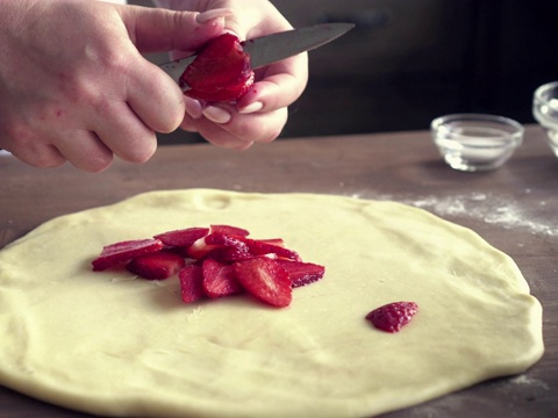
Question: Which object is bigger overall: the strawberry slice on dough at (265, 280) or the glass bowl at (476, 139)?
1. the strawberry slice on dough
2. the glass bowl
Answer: 2.

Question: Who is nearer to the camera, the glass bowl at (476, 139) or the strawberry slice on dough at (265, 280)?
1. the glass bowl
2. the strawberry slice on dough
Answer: 2.

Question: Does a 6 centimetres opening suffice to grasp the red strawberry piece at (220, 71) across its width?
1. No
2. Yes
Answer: 2.

